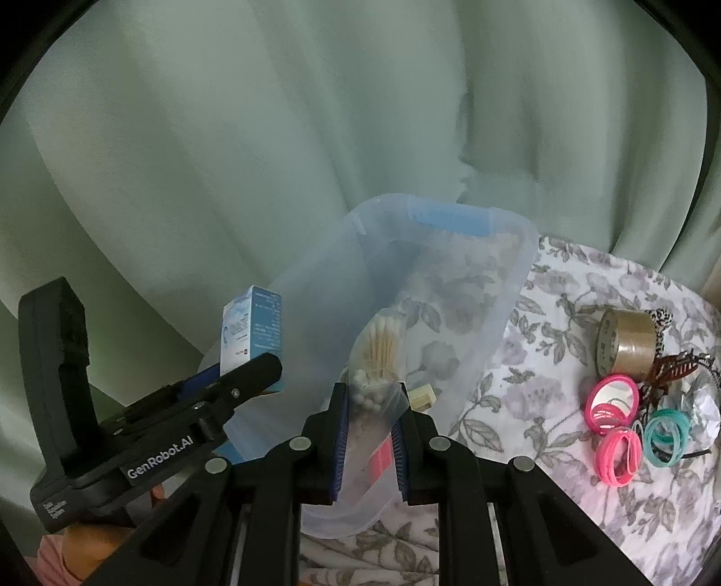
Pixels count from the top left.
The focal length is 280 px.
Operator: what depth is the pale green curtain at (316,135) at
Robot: 0.278 m
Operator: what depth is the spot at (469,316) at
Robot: 0.361 m
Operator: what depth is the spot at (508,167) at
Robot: 0.347 m
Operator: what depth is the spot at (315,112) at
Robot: 0.289 m
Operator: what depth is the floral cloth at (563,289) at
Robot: 0.332 m
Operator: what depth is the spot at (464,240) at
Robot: 0.284 m
